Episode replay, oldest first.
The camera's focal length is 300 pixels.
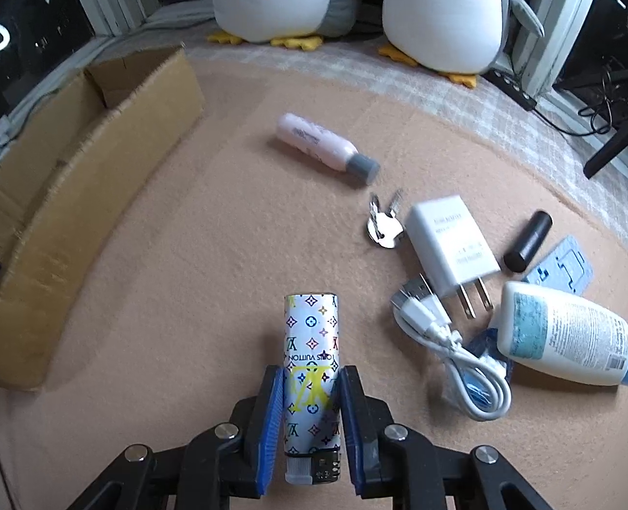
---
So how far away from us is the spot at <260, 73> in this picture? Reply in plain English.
Seen from the camera, the spot at <260, 73> lies at a depth of 24.9 centimetres.
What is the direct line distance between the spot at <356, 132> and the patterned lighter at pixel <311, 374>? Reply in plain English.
The spot at <356, 132> and the patterned lighter at pixel <311, 374> are 16.8 centimetres apart.
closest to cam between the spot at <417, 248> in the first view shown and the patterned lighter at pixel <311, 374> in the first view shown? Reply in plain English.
When the spot at <417, 248> in the first view shown and the patterned lighter at pixel <311, 374> in the first view shown are compared by distance to the camera, the closer is the patterned lighter at pixel <311, 374> in the first view shown.
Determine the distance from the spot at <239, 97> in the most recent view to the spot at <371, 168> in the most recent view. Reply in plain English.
The distance separating the spot at <239, 97> in the most recent view and the spot at <371, 168> in the most recent view is roughly 14.3 centimetres.
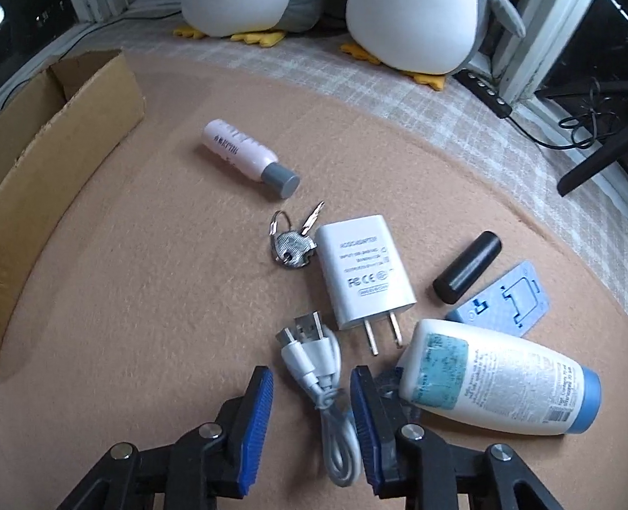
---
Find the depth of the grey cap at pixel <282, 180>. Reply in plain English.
The depth of the grey cap at pixel <282, 180> is 16.0 centimetres.
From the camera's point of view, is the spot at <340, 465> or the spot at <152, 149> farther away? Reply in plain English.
Of the spot at <152, 149> and the spot at <340, 465>, the camera is farther from the spot at <152, 149>.
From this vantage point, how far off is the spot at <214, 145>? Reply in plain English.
In camera coordinates, the spot at <214, 145> has a depth of 17.1 centimetres.
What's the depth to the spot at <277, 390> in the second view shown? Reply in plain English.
The spot at <277, 390> in the second view shown appears at a camera distance of 12.9 centimetres.
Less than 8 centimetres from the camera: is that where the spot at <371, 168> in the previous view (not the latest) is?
no
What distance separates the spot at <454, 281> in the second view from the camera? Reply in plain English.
In camera coordinates, the spot at <454, 281> in the second view has a depth of 14.1 centimetres.
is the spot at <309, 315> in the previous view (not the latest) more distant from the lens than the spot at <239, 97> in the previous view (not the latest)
no
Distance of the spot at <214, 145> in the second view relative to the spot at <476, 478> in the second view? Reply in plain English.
Between the spot at <476, 478> in the second view and the spot at <214, 145> in the second view, the distance is 20.1 centimetres.
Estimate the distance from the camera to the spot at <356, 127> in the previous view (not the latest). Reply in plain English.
The spot at <356, 127> in the previous view (not the latest) lies at roughly 20.7 centimetres from the camera.
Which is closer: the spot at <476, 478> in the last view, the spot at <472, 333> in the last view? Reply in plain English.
Comparing how far the spot at <476, 478> in the last view and the spot at <472, 333> in the last view are from the camera, the nearer is the spot at <476, 478> in the last view.
